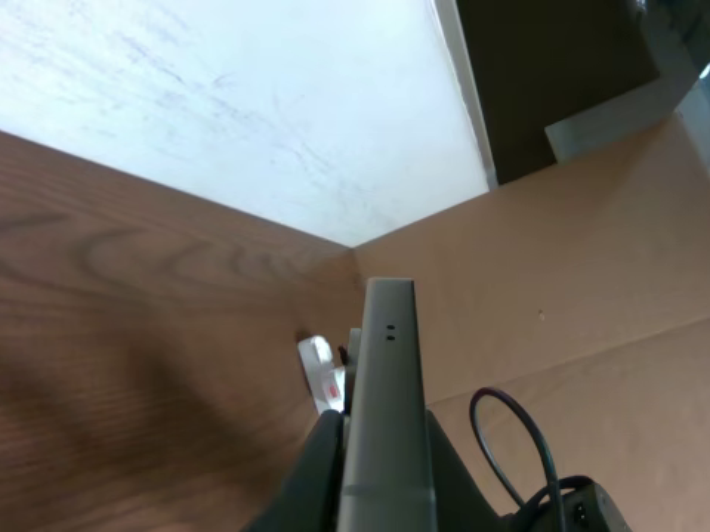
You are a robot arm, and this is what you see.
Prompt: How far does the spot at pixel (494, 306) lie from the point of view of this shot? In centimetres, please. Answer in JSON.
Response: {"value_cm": 105.0}

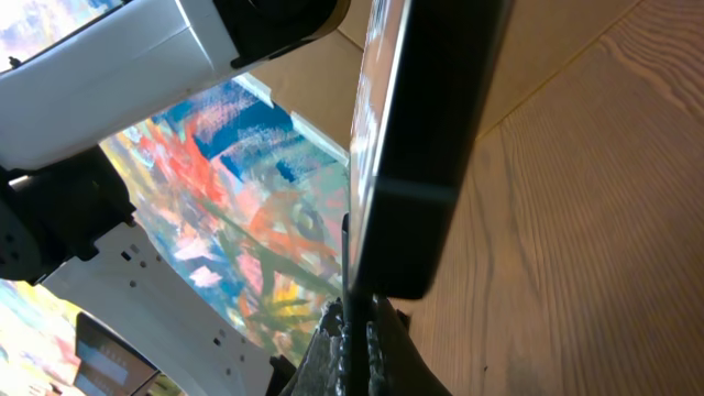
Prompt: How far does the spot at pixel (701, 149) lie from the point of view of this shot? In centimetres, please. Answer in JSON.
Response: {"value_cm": 29.2}

